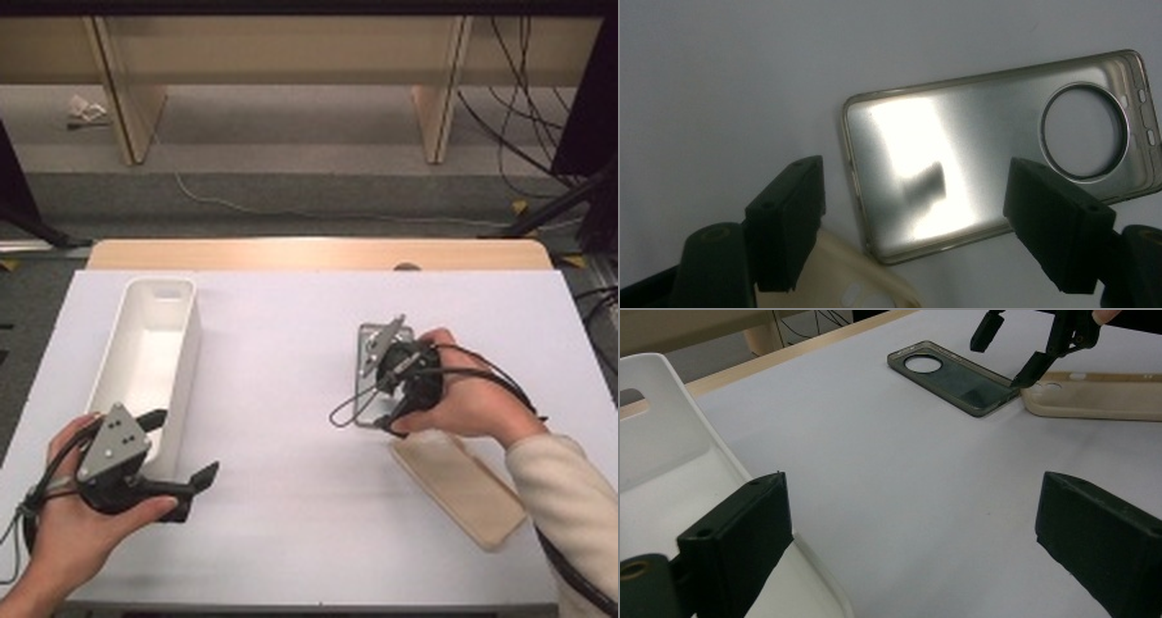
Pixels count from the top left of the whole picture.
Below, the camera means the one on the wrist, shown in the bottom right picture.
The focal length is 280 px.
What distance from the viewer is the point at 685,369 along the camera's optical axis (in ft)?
6.368

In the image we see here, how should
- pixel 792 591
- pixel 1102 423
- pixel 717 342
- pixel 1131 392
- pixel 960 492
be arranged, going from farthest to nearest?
pixel 717 342, pixel 1131 392, pixel 1102 423, pixel 960 492, pixel 792 591

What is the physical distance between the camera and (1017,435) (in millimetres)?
282

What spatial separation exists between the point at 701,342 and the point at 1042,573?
1759 millimetres

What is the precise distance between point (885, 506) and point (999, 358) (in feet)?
0.967

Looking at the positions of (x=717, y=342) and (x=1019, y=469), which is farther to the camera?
(x=717, y=342)

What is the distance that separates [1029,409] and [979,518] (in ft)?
0.527

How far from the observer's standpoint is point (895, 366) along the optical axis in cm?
38.0

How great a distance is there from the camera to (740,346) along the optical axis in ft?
7.029

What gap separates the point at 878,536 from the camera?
20.5 centimetres

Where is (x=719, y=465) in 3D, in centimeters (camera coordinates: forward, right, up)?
(26.4, -16.1, -0.2)

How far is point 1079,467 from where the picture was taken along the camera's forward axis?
24.9cm

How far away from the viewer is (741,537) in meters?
0.067

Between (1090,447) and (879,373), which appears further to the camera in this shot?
(879,373)

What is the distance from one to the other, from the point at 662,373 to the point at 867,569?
22.7 centimetres

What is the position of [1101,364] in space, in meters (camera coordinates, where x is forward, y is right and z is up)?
(0.370, 0.278, 0.132)

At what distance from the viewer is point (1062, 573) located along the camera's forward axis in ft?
0.600
